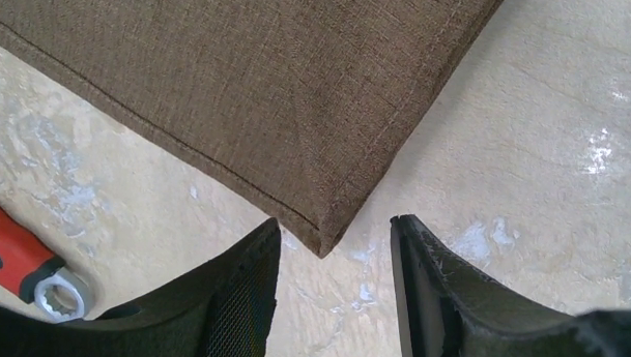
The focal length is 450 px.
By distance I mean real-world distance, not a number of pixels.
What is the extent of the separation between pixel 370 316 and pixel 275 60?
13.4cm

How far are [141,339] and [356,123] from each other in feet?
0.451

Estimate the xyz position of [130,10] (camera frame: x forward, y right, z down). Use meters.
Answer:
(0.200, -0.080, -0.073)

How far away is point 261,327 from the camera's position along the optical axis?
0.124 m

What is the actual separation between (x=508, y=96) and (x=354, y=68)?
0.208 feet

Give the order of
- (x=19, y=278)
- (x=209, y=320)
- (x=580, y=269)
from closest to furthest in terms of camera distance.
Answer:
(x=209, y=320) < (x=580, y=269) < (x=19, y=278)

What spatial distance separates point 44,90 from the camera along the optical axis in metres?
0.230

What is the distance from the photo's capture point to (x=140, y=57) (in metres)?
0.207

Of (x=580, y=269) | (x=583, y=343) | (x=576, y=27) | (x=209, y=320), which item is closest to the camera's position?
(x=583, y=343)

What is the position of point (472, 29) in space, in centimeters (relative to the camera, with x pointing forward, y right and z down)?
(15.9, 5.9, -5.6)

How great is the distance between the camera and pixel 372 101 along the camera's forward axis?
0.179 meters

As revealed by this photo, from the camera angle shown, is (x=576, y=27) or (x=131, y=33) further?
(x=131, y=33)

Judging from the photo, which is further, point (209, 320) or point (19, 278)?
point (19, 278)

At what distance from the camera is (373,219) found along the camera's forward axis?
0.683 feet

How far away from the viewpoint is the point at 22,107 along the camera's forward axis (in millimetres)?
236

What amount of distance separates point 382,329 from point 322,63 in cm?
13.7

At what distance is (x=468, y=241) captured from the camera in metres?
0.199

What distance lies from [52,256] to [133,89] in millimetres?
112

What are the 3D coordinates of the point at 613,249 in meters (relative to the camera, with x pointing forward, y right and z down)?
(0.182, 0.131, 0.032)

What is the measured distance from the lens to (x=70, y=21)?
21.1cm

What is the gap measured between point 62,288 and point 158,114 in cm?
11.9

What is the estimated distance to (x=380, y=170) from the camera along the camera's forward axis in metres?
0.187

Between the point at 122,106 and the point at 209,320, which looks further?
the point at 122,106
